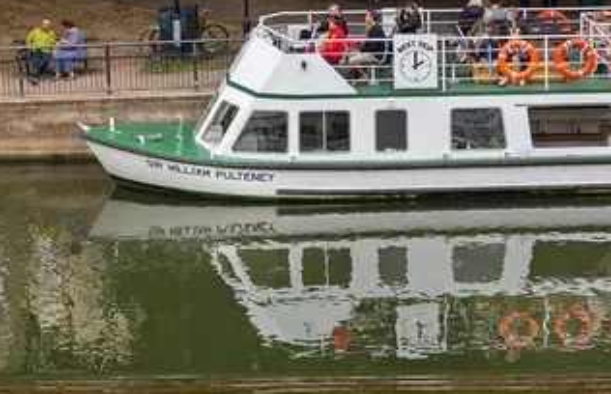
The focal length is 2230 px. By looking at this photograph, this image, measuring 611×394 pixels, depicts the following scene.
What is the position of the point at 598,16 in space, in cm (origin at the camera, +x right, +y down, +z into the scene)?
(574, -354, 4350)

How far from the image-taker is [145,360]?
1231 inches

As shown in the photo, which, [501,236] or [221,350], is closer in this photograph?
[221,350]

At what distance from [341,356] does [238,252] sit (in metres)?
6.94

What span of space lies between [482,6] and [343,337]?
1488 centimetres

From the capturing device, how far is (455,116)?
40390 millimetres

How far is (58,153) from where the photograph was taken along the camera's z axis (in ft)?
146

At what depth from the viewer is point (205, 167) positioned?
133 feet

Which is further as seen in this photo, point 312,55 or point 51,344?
point 312,55

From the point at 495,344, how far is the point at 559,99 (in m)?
9.57

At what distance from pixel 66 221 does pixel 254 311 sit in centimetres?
687

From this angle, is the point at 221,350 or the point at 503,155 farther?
the point at 503,155

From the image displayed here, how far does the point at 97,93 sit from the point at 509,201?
9250 millimetres

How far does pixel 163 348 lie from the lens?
105 feet

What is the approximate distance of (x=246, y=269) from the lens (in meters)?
36.7

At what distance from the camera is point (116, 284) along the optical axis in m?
35.7

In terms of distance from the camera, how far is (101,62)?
153 ft

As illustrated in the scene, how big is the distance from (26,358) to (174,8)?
16272 millimetres

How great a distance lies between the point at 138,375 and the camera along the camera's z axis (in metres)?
30.4

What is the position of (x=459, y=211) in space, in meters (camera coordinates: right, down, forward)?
(2.77, 0.26, 40.08)

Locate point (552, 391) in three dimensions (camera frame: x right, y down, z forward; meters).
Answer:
(3.20, 2.53, 28.80)
